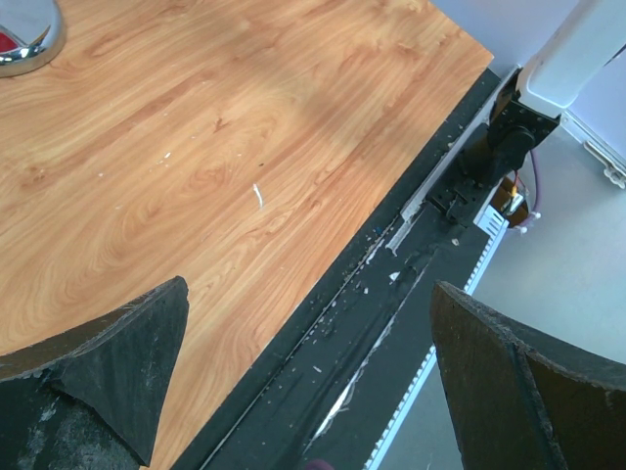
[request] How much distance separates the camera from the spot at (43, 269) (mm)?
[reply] 367
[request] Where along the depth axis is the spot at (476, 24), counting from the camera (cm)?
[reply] 76.7
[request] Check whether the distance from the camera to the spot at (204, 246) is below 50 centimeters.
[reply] Yes
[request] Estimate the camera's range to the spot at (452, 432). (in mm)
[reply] 437
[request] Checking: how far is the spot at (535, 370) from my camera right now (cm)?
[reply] 8.0
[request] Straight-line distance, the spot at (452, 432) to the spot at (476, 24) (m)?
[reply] 0.690
